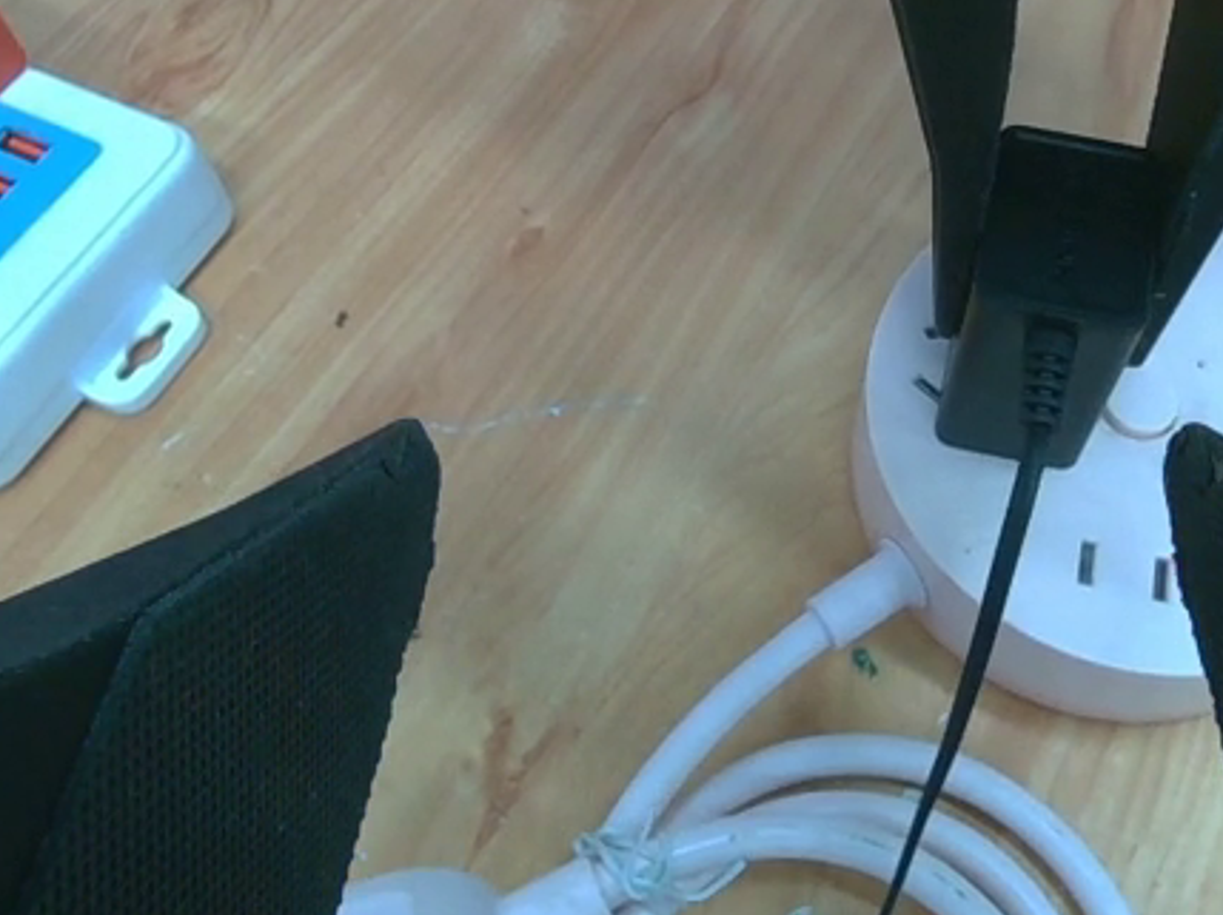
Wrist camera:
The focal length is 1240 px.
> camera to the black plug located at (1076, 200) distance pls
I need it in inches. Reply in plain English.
The black plug located at (1076, 200) sits 7.4 inches from the camera.
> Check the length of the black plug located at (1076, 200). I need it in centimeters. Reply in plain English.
The longest visible dimension of the black plug located at (1076, 200) is 5.3 centimeters.
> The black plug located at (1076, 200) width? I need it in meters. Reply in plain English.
From the image, the width of the black plug located at (1076, 200) is estimated at 0.026 meters.
